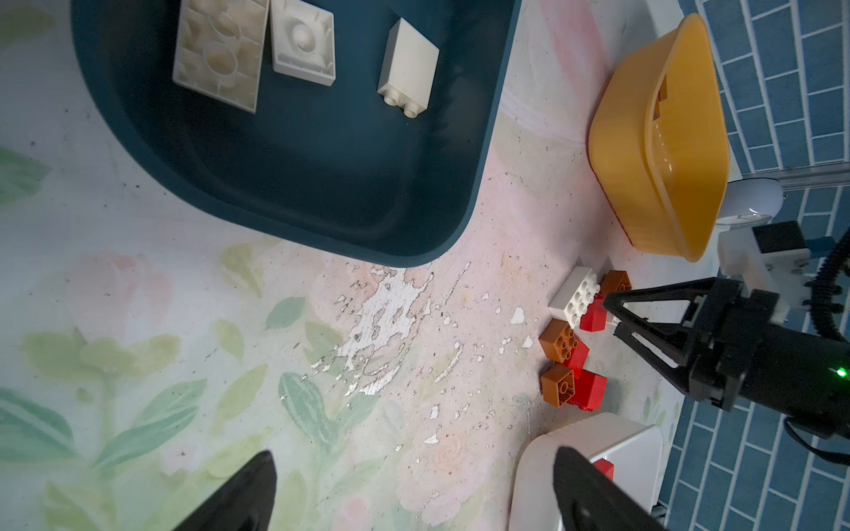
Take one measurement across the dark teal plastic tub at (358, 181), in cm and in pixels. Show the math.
True span ≈ 16.3 cm
Edges: (114, 133), (491, 133)
Span in the image = 491 - 114 = 377 px
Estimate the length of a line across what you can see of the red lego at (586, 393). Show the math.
True span ≈ 4.2 cm
Edges: (582, 409), (592, 373)
Span in the image = √((592 - 582)² + (409 - 373)²) = 37 px
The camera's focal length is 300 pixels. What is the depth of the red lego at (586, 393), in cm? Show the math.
Depth = focal length × true span / span in the image = 300 × 4.2 / 37 = 34.1 cm
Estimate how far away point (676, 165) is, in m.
0.43
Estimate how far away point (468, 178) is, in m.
0.17
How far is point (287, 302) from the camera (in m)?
0.19
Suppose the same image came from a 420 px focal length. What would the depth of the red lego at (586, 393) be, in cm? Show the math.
Depth = focal length × true span / span in the image = 420 × 4.2 / 37 = 47.7 cm
